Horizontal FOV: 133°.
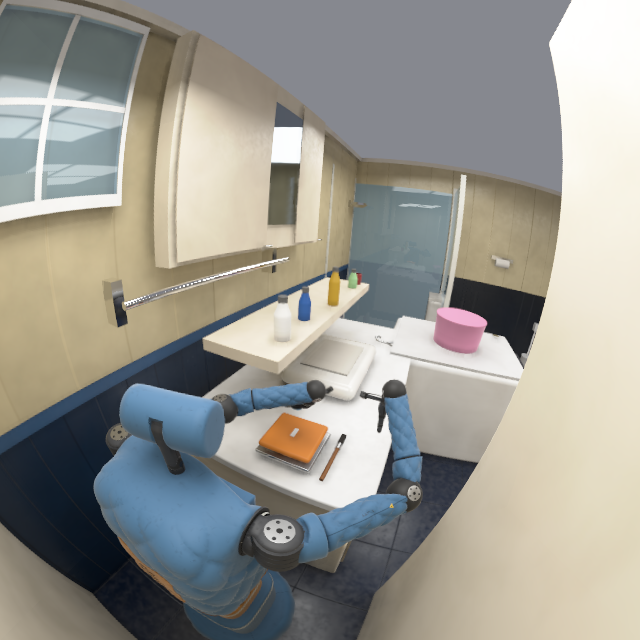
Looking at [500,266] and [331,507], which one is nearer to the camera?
[331,507]

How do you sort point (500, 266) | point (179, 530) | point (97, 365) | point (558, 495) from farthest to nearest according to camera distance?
1. point (500, 266)
2. point (97, 365)
3. point (179, 530)
4. point (558, 495)

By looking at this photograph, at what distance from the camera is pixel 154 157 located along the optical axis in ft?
2.954

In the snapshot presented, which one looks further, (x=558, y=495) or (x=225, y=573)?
(x=225, y=573)

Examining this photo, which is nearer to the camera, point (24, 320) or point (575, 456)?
point (575, 456)

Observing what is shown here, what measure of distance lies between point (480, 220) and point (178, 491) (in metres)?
3.970

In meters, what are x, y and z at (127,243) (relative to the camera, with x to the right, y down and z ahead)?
(-0.790, -0.314, 0.915)

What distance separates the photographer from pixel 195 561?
312 mm

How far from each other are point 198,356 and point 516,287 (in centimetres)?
386.5

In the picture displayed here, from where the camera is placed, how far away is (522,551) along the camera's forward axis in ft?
0.678

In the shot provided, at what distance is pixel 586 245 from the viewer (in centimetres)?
25.3

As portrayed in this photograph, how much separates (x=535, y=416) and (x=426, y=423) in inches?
71.52

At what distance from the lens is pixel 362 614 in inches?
33.52

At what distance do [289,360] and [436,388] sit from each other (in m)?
1.318

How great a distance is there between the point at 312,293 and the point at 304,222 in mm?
580

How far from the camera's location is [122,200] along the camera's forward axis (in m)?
0.832

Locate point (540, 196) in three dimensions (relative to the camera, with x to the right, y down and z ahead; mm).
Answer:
(2966, -1661, 2622)

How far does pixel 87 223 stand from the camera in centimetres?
71.7

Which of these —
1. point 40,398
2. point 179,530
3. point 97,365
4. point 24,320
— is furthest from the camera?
point 97,365

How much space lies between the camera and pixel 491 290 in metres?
3.311

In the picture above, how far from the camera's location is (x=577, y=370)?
0.250m

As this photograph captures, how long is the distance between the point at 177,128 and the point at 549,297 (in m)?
1.260

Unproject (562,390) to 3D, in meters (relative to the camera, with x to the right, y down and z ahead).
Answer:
(0.346, 0.101, 0.278)
